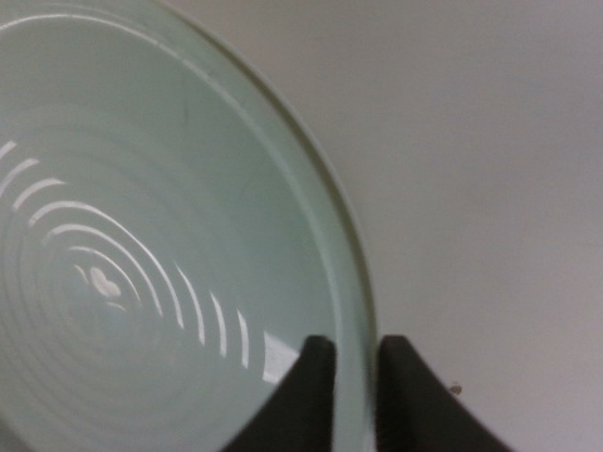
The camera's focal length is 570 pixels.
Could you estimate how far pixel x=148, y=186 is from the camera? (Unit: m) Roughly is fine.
That's 0.16 m.
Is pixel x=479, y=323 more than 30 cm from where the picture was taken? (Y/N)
N
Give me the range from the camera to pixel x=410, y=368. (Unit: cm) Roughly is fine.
Somewhere near 10 cm.
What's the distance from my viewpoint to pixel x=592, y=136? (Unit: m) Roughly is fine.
It's 0.13 m away.
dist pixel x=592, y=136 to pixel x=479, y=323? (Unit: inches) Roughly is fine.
About 2 in.
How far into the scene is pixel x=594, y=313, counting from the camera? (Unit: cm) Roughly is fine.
14 cm from the camera.
